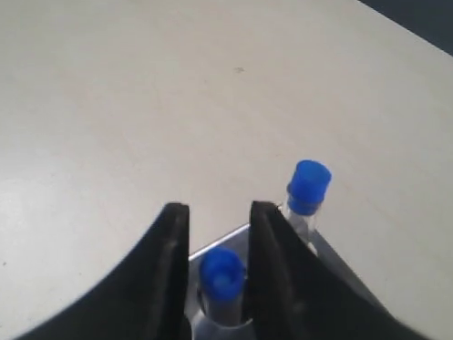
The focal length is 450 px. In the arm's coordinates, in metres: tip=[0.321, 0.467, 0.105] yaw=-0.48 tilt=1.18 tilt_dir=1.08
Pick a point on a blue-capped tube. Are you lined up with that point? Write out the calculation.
Blue-capped tube: at (222, 270)
Where the gripper would land if lowered vertically: (220, 237)
Gap right in the picture ≈ 0.001 m
Gap up in the picture ≈ -0.008 m
Picture right, in the arm's axes = (cos(yaw), sin(yaw)) = (cos(-0.48), sin(-0.48)) = (0.887, -0.462)
Picture up, in the arm's axes = (-sin(yaw), cos(yaw)) = (0.462, 0.887)
Move = gap right × picture right + gap up × picture up = 0.001 × (0.887, -0.462) + (-0.008) × (0.462, 0.887) = (-0.003, -0.008) m
Goal = tip + move = (0.321, 0.467) + (-0.003, -0.008) = (0.318, 0.459) m
Length of the move = √((-0.003)² + (-0.008)²) = 0.009 m
Lined up (within 0.02 m)? 0.009 < 0.02, so yes
